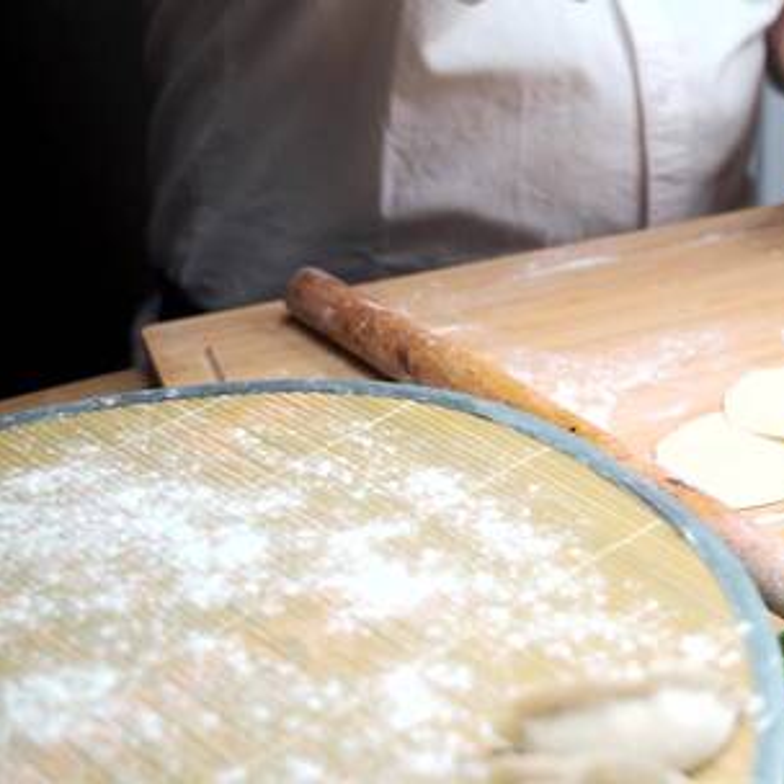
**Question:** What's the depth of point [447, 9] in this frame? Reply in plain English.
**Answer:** The camera is 1.55 m from point [447, 9].

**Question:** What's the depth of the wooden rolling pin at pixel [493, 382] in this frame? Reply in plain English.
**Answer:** The camera is 1.34 m from the wooden rolling pin at pixel [493, 382].

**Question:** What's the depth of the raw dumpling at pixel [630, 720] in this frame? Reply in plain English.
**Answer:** The camera is 0.95 m from the raw dumpling at pixel [630, 720].

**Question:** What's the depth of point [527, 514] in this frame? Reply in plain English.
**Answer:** The camera is 1.06 m from point [527, 514].

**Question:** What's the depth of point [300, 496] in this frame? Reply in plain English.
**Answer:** The camera is 1.08 m from point [300, 496].

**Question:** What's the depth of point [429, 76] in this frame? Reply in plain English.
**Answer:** The camera is 1.57 m from point [429, 76].

